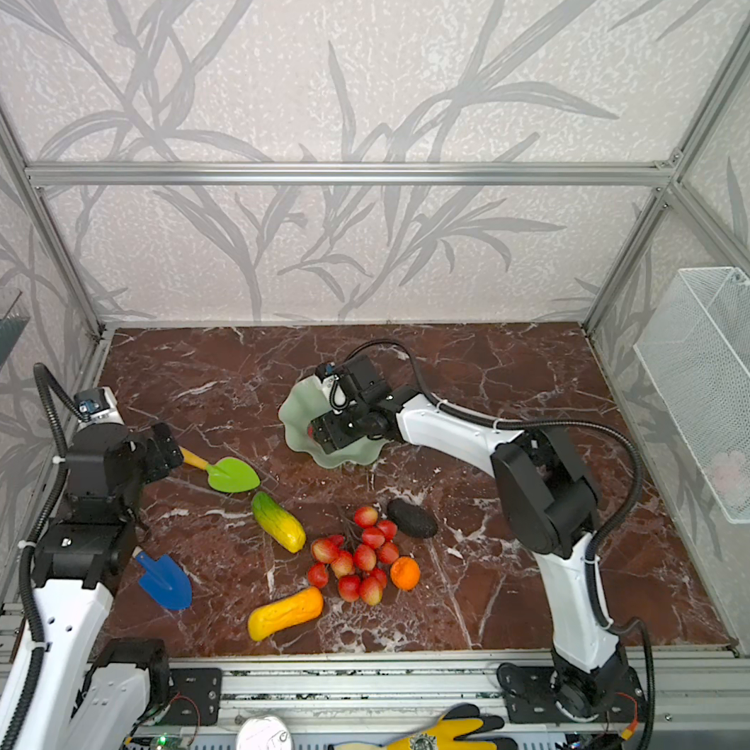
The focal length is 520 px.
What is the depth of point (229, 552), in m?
0.896
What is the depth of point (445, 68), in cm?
85.2
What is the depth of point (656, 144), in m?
0.944
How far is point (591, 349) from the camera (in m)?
1.231
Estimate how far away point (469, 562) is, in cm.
88.4
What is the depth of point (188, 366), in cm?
116.5
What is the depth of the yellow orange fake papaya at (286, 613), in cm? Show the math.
Edges: (248, 628), (323, 598)
True size ≈ 12.3 cm
Size in pixels = sqrt((323 - 248)^2 + (628 - 598)^2) = 81 px
Distance = focal length * true size / size in pixels = 520 * 12.3 / 81 = 79.0 cm
